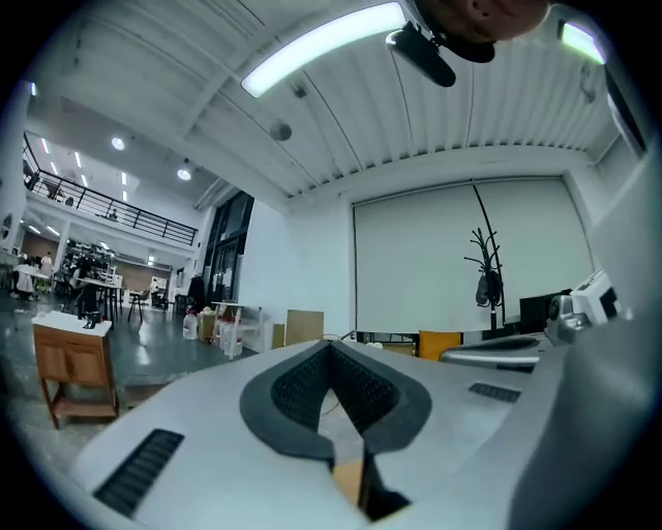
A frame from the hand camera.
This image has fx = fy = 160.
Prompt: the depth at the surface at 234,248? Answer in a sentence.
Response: From the viewpoint of this photo, the surface at 234,248 is 2.35m away.

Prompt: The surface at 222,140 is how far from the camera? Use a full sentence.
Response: The distance from the camera to the surface at 222,140 comes out to 0.79m.

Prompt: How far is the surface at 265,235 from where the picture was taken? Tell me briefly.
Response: The surface at 265,235 lies at roughly 1.70m from the camera.

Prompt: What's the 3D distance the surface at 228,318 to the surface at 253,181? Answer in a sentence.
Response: Between the surface at 228,318 and the surface at 253,181, the distance is 1.30m.

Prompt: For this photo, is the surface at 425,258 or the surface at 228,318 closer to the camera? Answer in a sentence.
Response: Of the surface at 425,258 and the surface at 228,318, the one in front from the camera's view is the surface at 425,258.

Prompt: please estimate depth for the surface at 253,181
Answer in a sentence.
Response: The estimated depth of the surface at 253,181 from the camera is 1.16m.

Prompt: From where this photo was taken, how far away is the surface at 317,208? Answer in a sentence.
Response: The estimated depth of the surface at 317,208 from the camera is 1.43m.

